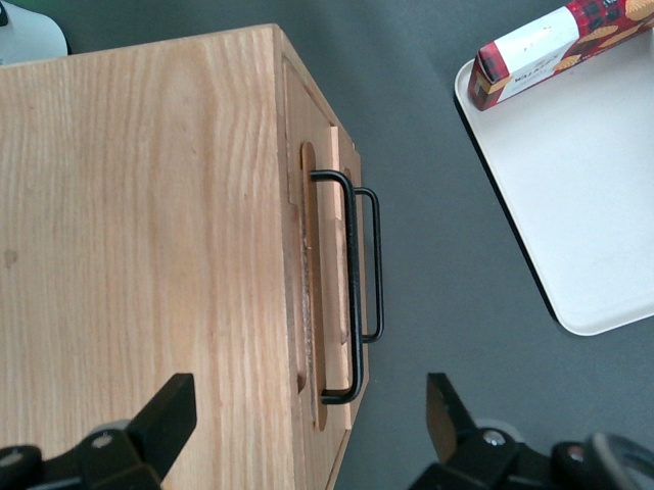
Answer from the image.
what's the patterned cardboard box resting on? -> it's resting on the white tray.
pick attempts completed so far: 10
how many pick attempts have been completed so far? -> 10 pick attempts
Please give distance of the point at 325,204 from the handle at 355,287. -> 3.3 inches
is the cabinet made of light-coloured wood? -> yes, it has a pale wood finish with visible grain.
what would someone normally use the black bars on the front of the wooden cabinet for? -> they're handles for pulling the cabinet open.
Which object, the handle at 355,287 or the point at 325,204, has more distance to the camera? -> the point at 325,204
how far away is the point at 526,70 from the camera in this shot -> 16.7 inches
